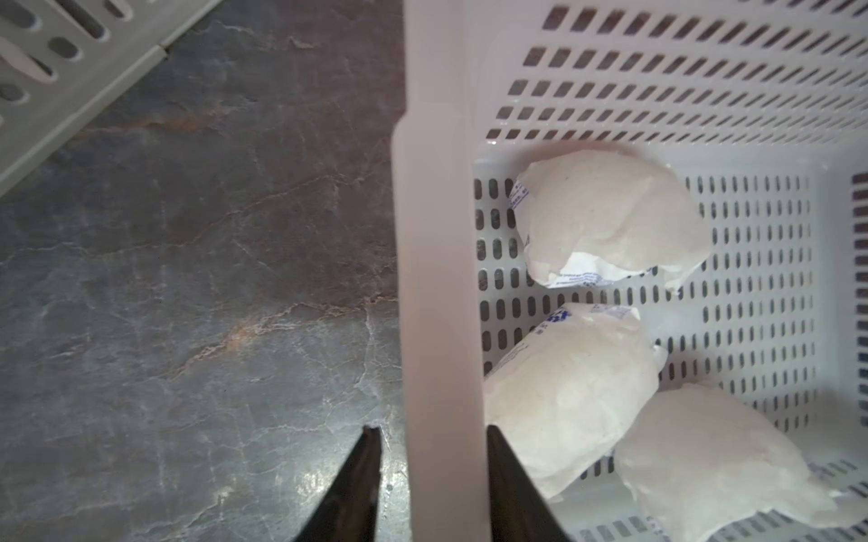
> Lateral offset, tool tip to the white perforated plastic basket at (724, 89) (cm)? Round it.
Roughly 13cm right.
> Vertically, in the tool's frame, how far is it from the tool tip's line to the white perforated plastic basket at (724, 89) (cm)? Round it.
9cm up in the wrist view.
> In the direction the gripper is pointing, how far off is the white perforated plastic basket at (724, 89) (cm)? Round it.
9cm along the approach axis.
